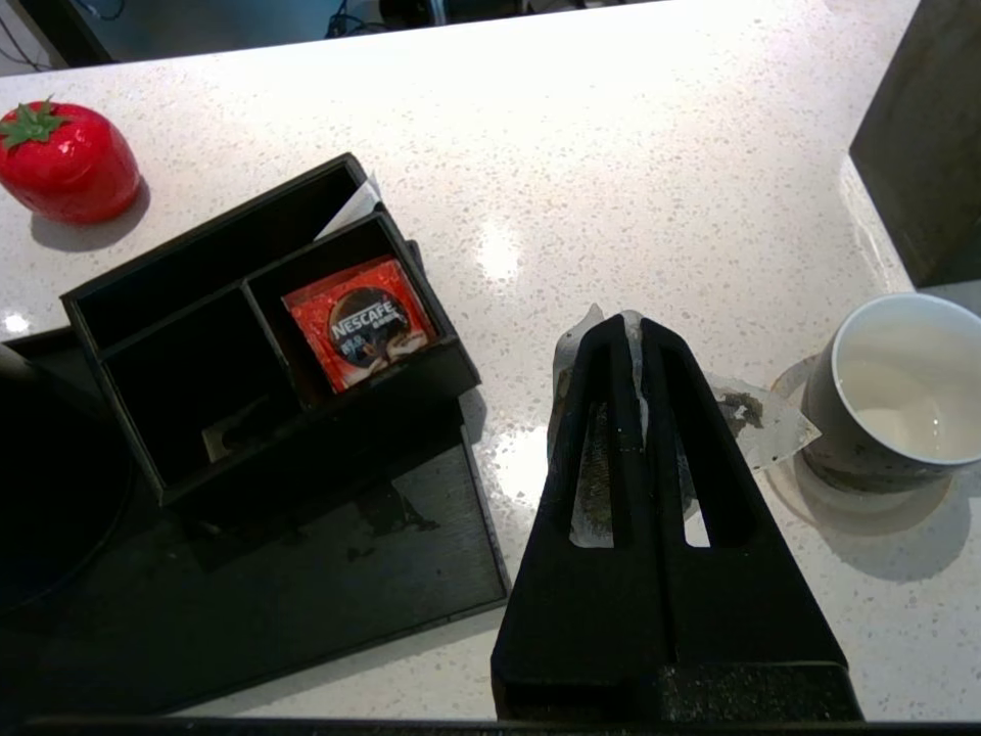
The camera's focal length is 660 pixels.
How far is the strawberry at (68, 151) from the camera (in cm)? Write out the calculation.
True size ≈ 7.8 cm
Opposite edges: (56, 221), (77, 103)
Size in the image = √((77 - 56)² + (221 - 103)²) = 120 px
Depth = focal length × true size / size in the image = 660 × 7.8 / 120 = 42.9 cm
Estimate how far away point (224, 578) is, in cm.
36.3
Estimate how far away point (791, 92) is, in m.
0.53
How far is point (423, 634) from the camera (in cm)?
35.6
